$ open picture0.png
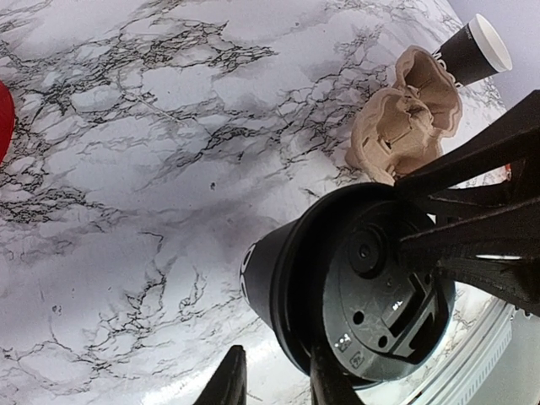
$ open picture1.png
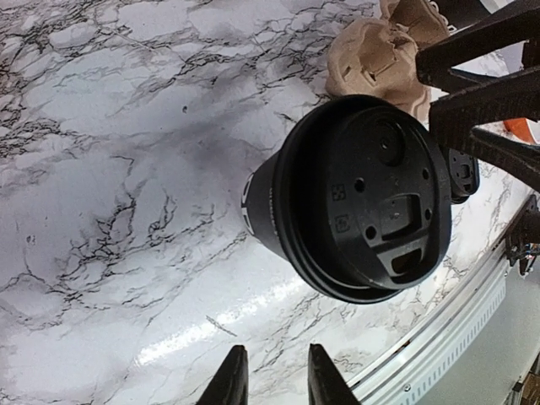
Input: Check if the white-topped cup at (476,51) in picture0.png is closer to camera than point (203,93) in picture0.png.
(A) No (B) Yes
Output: A
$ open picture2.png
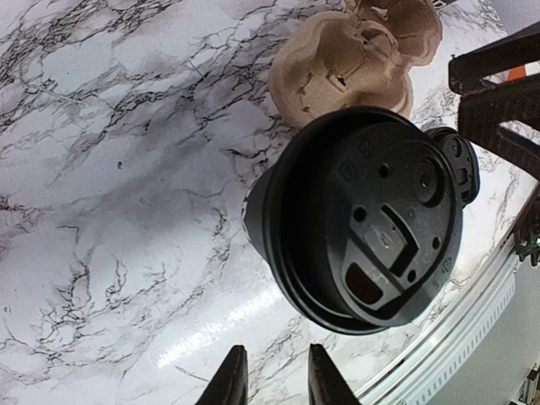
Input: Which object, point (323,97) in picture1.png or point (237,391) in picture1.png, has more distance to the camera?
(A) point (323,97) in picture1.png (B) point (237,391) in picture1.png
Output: A
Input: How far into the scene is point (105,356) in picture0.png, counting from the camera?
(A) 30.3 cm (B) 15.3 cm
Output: B
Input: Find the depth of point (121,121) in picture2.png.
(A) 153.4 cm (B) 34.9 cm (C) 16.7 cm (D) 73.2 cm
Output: C
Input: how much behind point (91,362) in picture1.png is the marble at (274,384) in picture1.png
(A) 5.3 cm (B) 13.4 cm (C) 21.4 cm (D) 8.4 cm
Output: A
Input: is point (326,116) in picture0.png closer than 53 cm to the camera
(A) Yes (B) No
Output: A
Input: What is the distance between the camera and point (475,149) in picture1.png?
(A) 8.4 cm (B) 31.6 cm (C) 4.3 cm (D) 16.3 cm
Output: A
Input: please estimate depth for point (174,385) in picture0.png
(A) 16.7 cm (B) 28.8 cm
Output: A
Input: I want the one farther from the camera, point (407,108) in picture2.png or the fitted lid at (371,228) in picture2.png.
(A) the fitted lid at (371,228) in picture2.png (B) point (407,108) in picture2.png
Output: B
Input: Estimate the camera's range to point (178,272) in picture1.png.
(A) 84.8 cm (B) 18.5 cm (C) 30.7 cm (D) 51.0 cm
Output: B
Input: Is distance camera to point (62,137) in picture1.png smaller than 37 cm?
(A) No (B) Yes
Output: B
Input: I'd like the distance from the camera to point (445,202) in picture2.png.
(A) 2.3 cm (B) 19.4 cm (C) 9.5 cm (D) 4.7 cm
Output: C
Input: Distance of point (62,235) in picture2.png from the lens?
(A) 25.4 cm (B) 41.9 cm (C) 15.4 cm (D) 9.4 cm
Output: C
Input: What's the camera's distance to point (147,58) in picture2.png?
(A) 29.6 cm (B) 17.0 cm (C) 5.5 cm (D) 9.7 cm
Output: B
